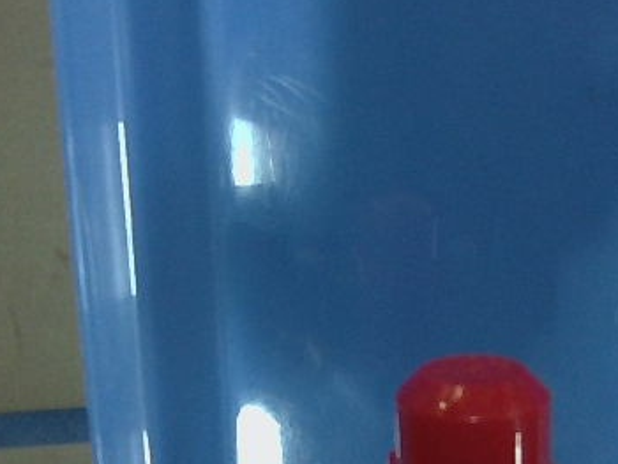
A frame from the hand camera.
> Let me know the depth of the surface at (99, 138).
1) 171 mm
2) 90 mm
1) 171 mm
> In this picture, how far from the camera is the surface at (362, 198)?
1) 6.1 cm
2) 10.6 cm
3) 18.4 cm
3) 18.4 cm
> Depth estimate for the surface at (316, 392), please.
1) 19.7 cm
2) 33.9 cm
1) 19.7 cm
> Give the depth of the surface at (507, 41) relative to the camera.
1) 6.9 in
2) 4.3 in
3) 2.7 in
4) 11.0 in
1) 6.9 in
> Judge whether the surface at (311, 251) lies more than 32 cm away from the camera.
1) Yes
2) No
2) No
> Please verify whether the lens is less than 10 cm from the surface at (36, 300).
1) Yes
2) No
2) No
